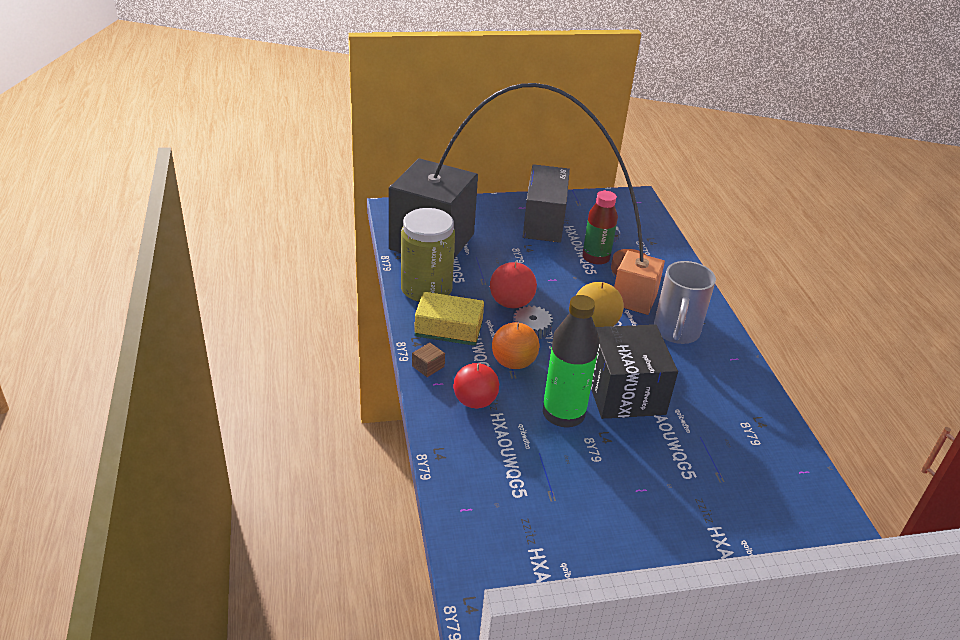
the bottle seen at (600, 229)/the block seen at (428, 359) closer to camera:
The block.
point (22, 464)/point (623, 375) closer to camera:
Point (623, 375).
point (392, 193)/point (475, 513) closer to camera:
Point (475, 513).
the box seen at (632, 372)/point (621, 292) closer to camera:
The box seen at (632, 372).
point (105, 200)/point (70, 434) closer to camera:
Point (70, 434).
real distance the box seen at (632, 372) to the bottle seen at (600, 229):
0.35 meters.
